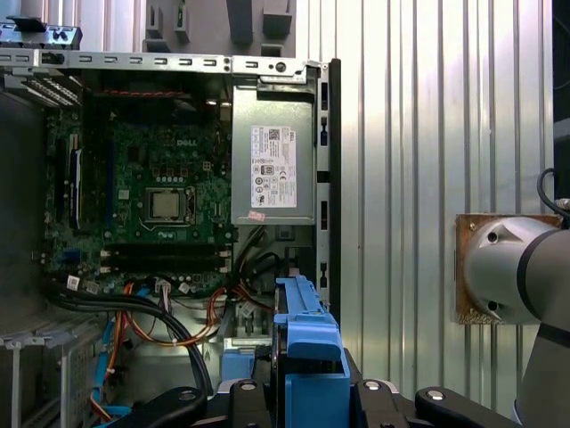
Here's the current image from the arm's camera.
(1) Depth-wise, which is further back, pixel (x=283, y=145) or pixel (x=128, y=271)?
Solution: pixel (x=128, y=271)
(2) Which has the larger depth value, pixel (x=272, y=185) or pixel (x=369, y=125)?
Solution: pixel (x=369, y=125)
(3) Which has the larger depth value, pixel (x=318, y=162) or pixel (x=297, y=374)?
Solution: pixel (x=318, y=162)
